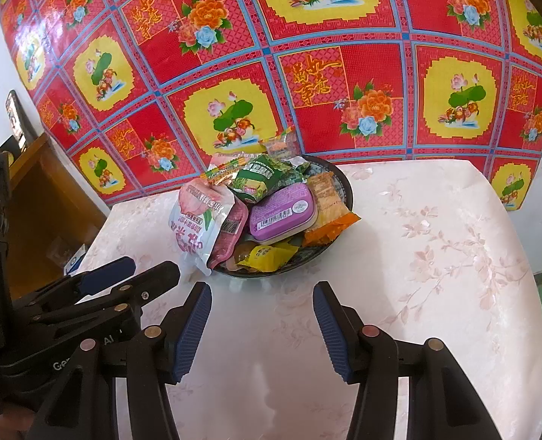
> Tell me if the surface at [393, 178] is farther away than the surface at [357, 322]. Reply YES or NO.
YES
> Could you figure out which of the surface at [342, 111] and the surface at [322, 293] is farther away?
The surface at [342, 111].
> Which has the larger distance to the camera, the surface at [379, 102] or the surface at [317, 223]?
Farther: the surface at [379, 102]
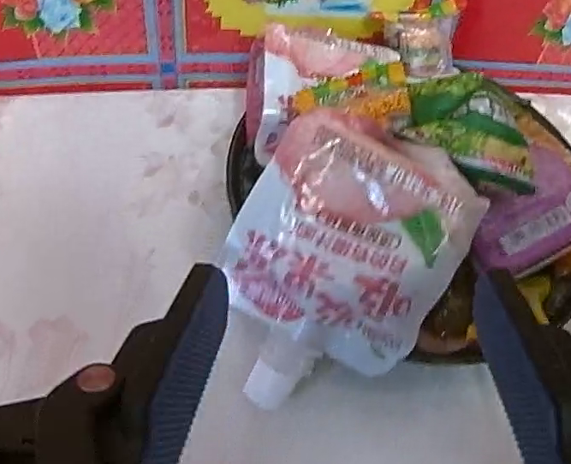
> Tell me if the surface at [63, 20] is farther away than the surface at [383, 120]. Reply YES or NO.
YES
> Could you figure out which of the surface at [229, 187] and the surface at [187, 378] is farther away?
The surface at [229, 187].
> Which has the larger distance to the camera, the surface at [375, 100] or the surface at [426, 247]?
Farther: the surface at [375, 100]
